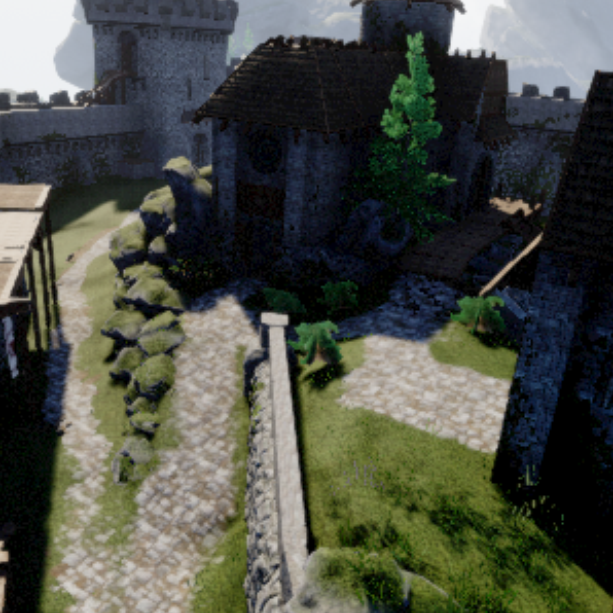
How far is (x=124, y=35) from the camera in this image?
221ft

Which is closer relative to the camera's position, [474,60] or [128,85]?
[474,60]

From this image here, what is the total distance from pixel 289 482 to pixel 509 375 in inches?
364

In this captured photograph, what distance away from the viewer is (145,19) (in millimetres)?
64045

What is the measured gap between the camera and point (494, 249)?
113 ft

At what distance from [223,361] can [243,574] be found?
10801 millimetres

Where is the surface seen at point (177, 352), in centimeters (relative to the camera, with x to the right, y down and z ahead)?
(-523, 193, 2674)

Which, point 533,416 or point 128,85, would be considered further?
point 128,85

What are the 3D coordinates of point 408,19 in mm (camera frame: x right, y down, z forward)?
(5746, -16086, 37918)

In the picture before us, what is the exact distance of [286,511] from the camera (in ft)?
46.6

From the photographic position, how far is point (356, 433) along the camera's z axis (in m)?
17.5

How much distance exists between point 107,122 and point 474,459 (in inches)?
2257

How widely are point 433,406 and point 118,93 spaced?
6049 cm

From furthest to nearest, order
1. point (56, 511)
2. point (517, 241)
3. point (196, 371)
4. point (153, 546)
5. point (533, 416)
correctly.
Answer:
point (517, 241) > point (196, 371) > point (56, 511) > point (153, 546) > point (533, 416)

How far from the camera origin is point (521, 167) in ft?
211

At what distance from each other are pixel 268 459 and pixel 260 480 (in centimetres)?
69

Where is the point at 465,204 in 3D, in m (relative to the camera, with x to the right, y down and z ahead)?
(9.54, -6.01, 39.75)

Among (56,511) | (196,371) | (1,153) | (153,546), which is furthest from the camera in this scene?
(1,153)

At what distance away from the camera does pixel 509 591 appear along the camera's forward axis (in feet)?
39.1

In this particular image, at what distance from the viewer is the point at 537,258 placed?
46.6 ft

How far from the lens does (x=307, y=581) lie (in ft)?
37.8

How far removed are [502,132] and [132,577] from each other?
1316 inches

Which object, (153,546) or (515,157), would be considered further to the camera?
(515,157)
